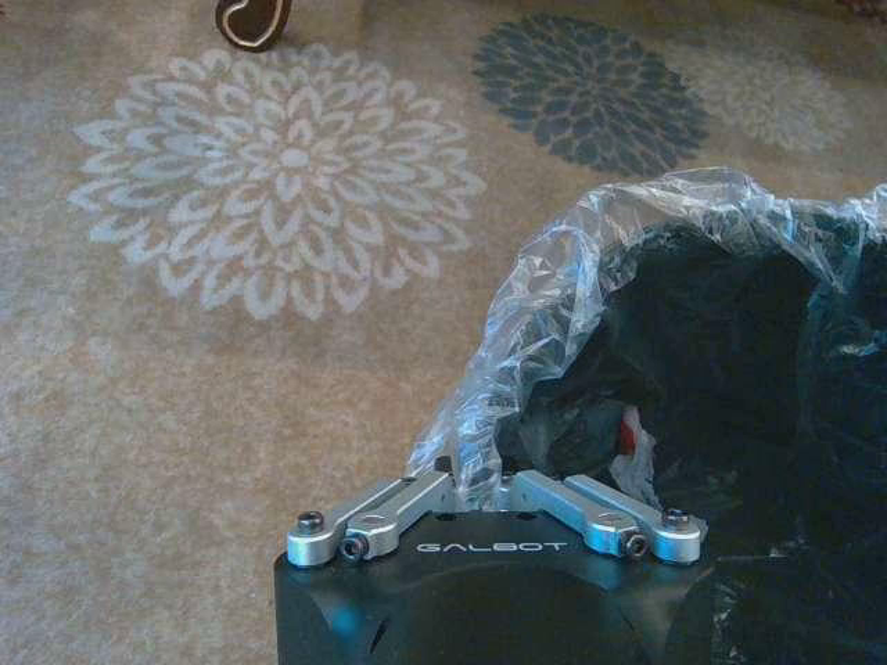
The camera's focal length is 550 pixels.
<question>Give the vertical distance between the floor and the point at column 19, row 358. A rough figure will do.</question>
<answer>0 cm</answer>
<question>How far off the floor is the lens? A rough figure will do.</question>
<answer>47 cm</answer>
